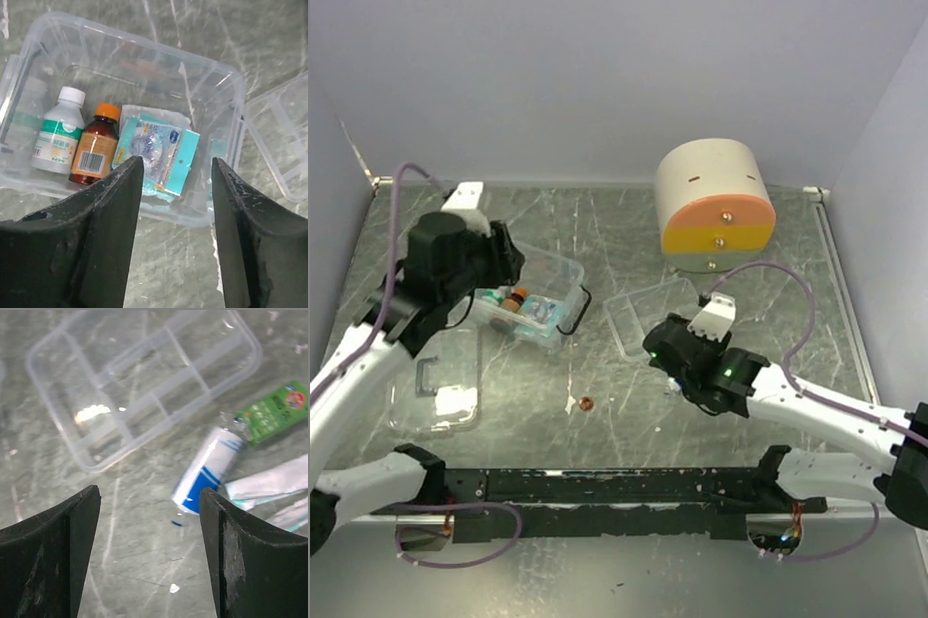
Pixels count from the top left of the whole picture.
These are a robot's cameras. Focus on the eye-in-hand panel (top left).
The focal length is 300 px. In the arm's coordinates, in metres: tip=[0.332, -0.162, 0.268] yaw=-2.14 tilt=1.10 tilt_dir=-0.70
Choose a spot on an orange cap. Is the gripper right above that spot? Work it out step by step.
Orange cap: at (107, 111)
Going straight down, the gripper lands at: (144, 182)
Offset right in the image ≈ -0.051 m
Offset up in the image ≈ 0.082 m
Image right, in the arm's axes = (cos(yaw), sin(yaw)) = (cos(-2.14), sin(-2.14)) = (-0.539, -0.842)
Image up, in the arm's axes = (-sin(yaw), cos(yaw)) = (0.842, -0.539)
Move = offset right * image right + offset up * image up = -0.051 * (-0.539, -0.842) + 0.082 * (0.842, -0.539) = (0.097, -0.001) m
Goal = tip + move = (0.332, -0.162) + (0.097, -0.001) = (0.429, -0.163) m
Length of the move = sqrt(0.097^2 + (-0.001)^2) = 0.097 m
Lined up (within 0.02 m)? 0.097 >= 0.02, so no
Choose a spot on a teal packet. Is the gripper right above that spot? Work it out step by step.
Teal packet: at (160, 153)
Going straight down, the gripper lands at: (144, 182)
Offset right in the image ≈ 0.013 m
Offset up in the image ≈ 0.033 m
Image right, in the arm's axes = (cos(yaw), sin(yaw)) = (cos(-2.14), sin(-2.14)) = (-0.539, -0.842)
Image up, in the arm's axes = (-sin(yaw), cos(yaw)) = (0.842, -0.539)
Move = offset right * image right + offset up * image up = 0.013 * (-0.539, -0.842) + 0.033 * (0.842, -0.539) = (0.021, -0.029) m
Goal = tip + move = (0.332, -0.162) + (0.021, -0.029) = (0.353, -0.191) m
Length of the move = sqrt(0.021^2 + (-0.029)^2) = 0.036 m
Lined up (within 0.02 m)? 0.036 >= 0.02, so no
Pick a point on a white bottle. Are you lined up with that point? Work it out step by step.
White bottle: at (58, 130)
Going straight down, the gripper lands at: (144, 182)
Offset right in the image ≈ -0.103 m
Offset up in the image ≈ 0.053 m
Image right, in the arm's axes = (cos(yaw), sin(yaw)) = (cos(-2.14), sin(-2.14)) = (-0.539, -0.842)
Image up, in the arm's axes = (-sin(yaw), cos(yaw)) = (0.842, -0.539)
Move = offset right * image right + offset up * image up = -0.103 * (-0.539, -0.842) + 0.053 * (0.842, -0.539) = (0.100, 0.058) m
Goal = tip + move = (0.332, -0.162) + (0.100, 0.058) = (0.432, -0.104) m
Length of the move = sqrt(0.100^2 + 0.058^2) = 0.116 m
Lined up (within 0.02 m)? 0.116 >= 0.02, so no
